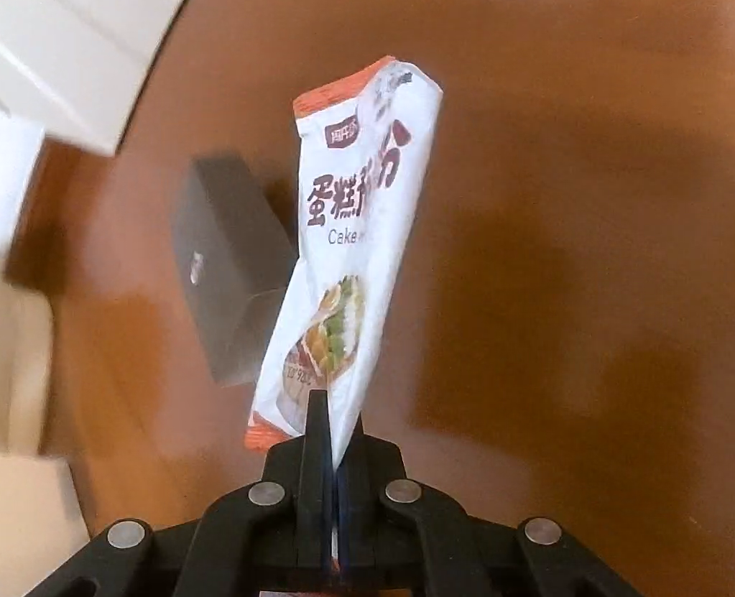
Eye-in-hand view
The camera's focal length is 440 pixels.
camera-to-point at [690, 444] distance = 10.9 centimetres.
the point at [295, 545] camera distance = 7.1 centimetres.
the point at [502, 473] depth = 14.7 centimetres.
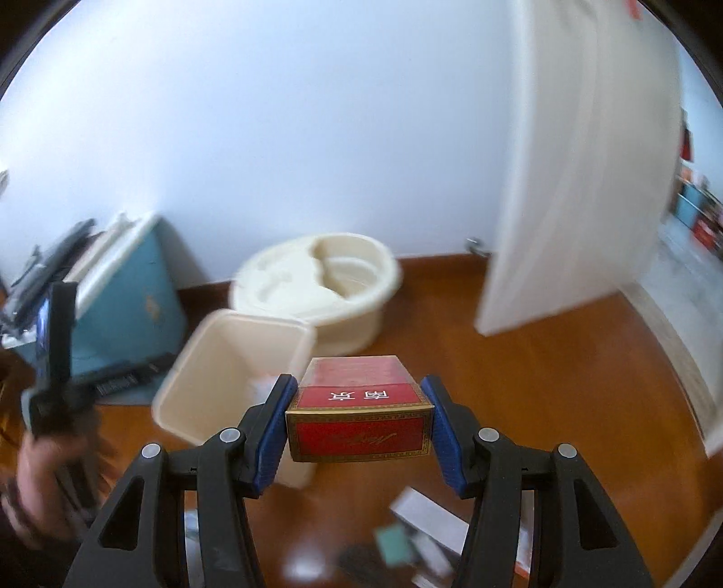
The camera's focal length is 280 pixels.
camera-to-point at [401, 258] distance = 83.0 centimetres.
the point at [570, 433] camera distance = 44.5 centimetres.
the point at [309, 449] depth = 9.2 centimetres.
